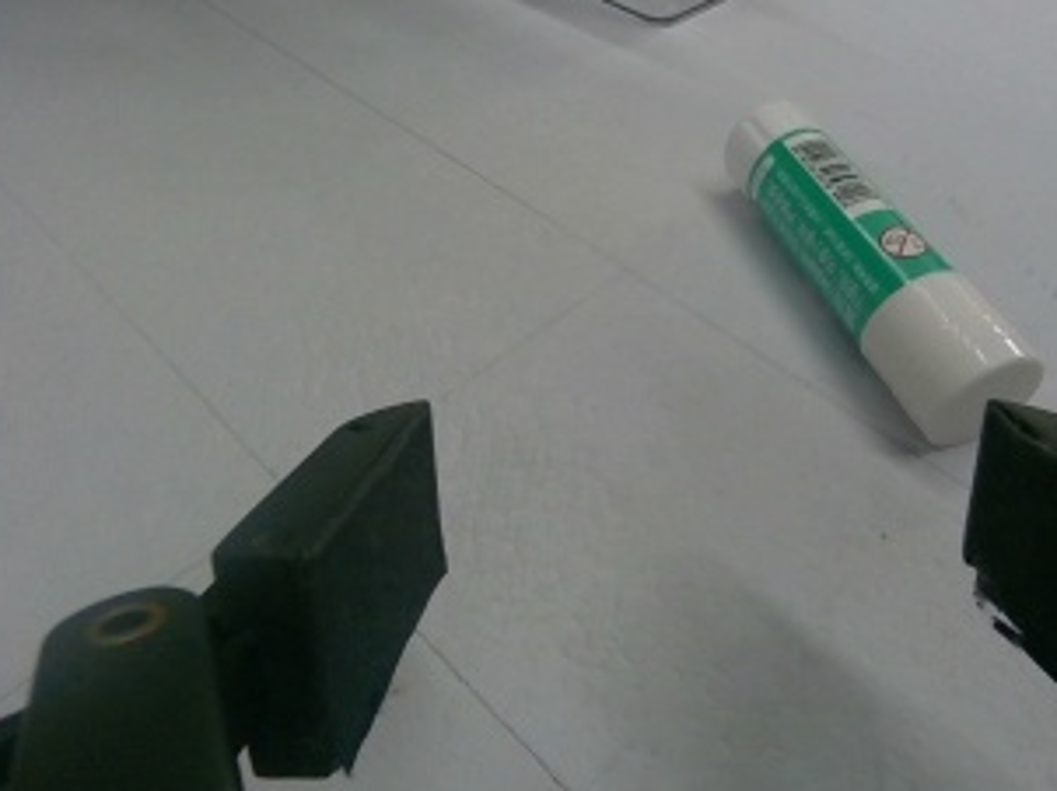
Query: How wide must the gripper open to fit around the green label (centimeters)?
Result: A gripper closing on the green label needs an opening of about 2.2 cm.
Query: If I'm looking through this camera, how far away is the small white-capped tube (centimeters)?
Result: The depth of the small white-capped tube is 14.5 cm.
